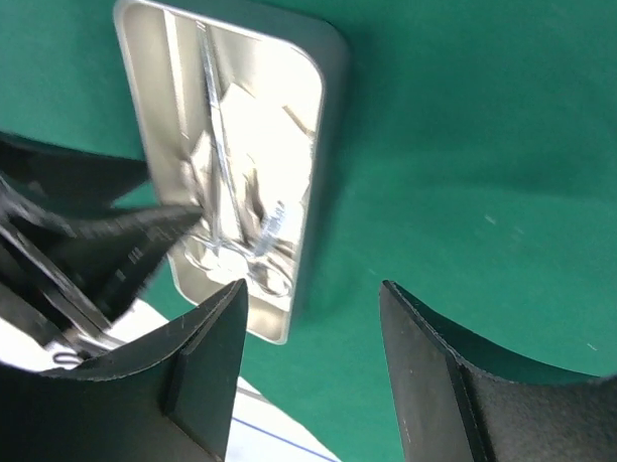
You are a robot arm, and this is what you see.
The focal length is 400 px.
Question: From this vantage point, how far off is the cloth located at (470, 142)?
(a) 7cm
(b) 4cm
(c) 2cm
(d) 15cm
Answer: d

Question: Distance from the tray located at (324, 82) to the cloth located at (470, 142)?
(a) 4cm
(b) 6cm
(c) 9cm
Answer: b

Question: What's the distance between the spot at (51, 89) and the spot at (401, 357)?
(a) 38cm
(b) 57cm
(c) 26cm
(d) 17cm
Answer: c

Question: The spot at (51, 89) or the tray located at (324, 82): which one is nearer the camera?
(a) the tray located at (324, 82)
(b) the spot at (51, 89)
Answer: a

Question: how far away is the spot at (482, 343) from the spot at (593, 84)
(a) 3cm
(b) 1cm
(c) 5cm
(d) 10cm
Answer: d

Question: Find the distance between the spot at (123, 72) and the spot at (342, 91).
(a) 13cm
(b) 21cm
(c) 57cm
(d) 35cm
Answer: a

Question: Compared to the spot at (593, 84), how much farther from the lens is the spot at (123, 72)?
(a) 9cm
(b) 4cm
Answer: a

Question: Could you estimate how far the spot at (484, 135) is from the camera?
(a) 10cm
(b) 15cm
Answer: b

